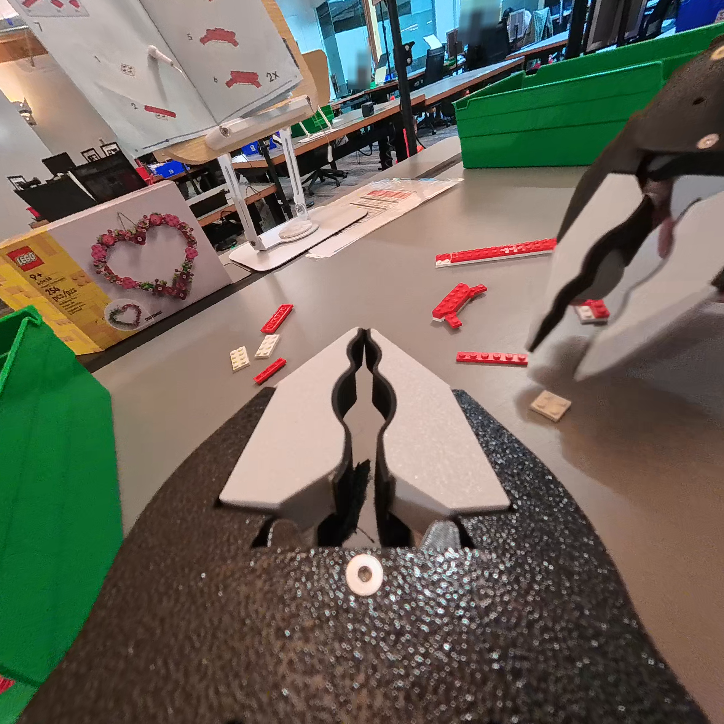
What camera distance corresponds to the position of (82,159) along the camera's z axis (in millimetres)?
4700

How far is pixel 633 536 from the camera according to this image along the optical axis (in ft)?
0.442

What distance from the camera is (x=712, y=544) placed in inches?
4.99

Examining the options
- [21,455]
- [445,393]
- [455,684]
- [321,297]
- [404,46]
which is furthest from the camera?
[404,46]

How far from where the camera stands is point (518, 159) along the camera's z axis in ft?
1.645

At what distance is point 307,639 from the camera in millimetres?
43

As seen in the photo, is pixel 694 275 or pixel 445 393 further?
pixel 694 275

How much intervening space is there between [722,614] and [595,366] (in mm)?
102

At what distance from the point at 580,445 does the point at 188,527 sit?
189mm

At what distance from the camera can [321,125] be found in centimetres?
189.3

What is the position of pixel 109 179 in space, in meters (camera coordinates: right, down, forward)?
(-2.176, -1.569, 2.640)

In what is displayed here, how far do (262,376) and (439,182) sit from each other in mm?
490

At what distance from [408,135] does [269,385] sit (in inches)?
30.66

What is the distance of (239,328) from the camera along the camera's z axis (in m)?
0.357

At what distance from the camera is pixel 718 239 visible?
0.128m

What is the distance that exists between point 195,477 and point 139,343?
40.7 centimetres

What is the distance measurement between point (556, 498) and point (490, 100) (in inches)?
24.07

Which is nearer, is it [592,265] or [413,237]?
[592,265]

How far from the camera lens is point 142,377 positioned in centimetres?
33.2

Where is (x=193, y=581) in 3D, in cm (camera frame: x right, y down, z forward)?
(-2.7, 3.5, 4.9)

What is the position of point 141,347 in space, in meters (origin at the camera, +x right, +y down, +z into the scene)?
(-0.277, -0.018, 0.384)

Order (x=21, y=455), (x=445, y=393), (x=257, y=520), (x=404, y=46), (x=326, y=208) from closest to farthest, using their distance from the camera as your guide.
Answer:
1. (x=257, y=520)
2. (x=445, y=393)
3. (x=21, y=455)
4. (x=326, y=208)
5. (x=404, y=46)

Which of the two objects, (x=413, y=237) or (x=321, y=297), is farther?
(x=413, y=237)
